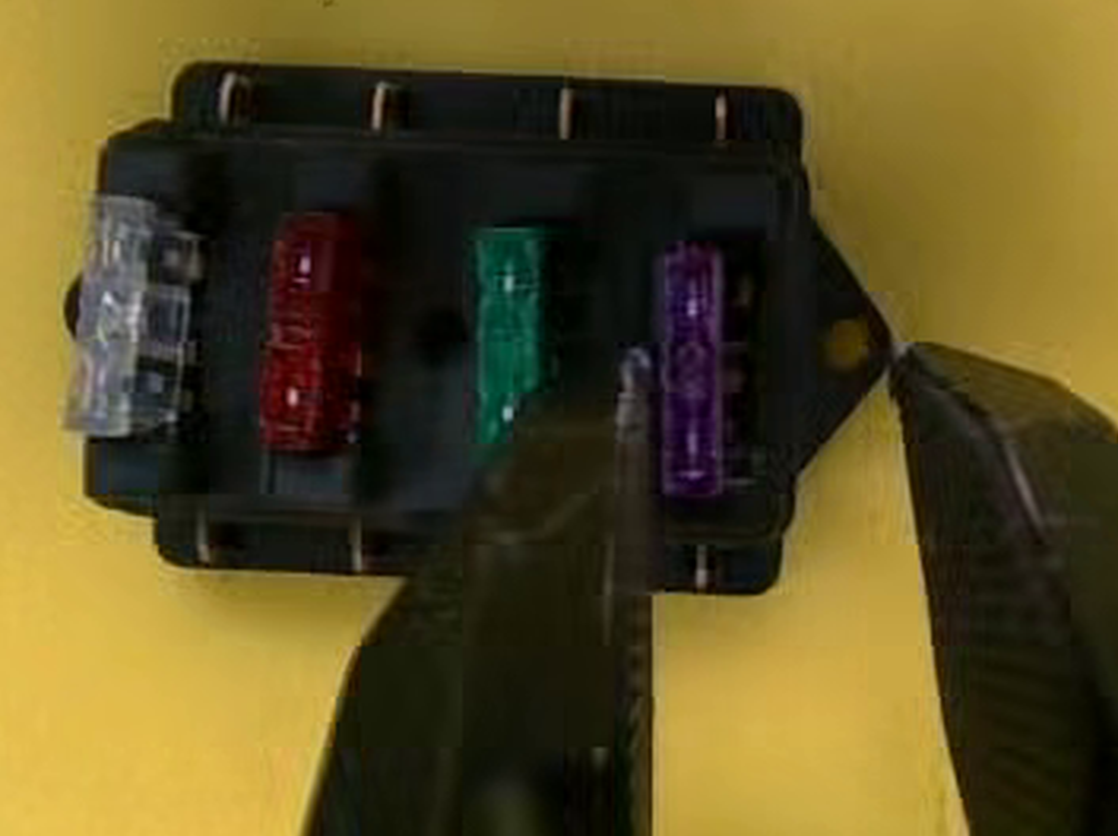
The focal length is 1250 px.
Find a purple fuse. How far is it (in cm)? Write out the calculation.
Pixel: (688, 267)
Edges: (690, 245), (690, 498)
Span in pixels = 498 − 245 = 253 px
Physical span ≈ 2.3 cm
Distance = focal length × physical span ÷ span in pixels = 1250 × 2.3 ÷ 253 = 11.4 cm
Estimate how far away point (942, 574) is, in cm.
9.6
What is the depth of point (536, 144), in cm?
11.8
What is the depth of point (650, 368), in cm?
11.5
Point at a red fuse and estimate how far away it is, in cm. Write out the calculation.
Pixel: (308, 378)
Edges: (308, 452), (317, 214)
Span in pixels = √((317 − 308)² + (452 − 214)²) = 238 px
Physical span ≈ 2.1 cm
Distance = focal length × physical span ÷ span in pixels = 1250 × 2.1 ÷ 238 = 11.0 cm
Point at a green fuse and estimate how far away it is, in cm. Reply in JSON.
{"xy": [514, 362], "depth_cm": 11.3}
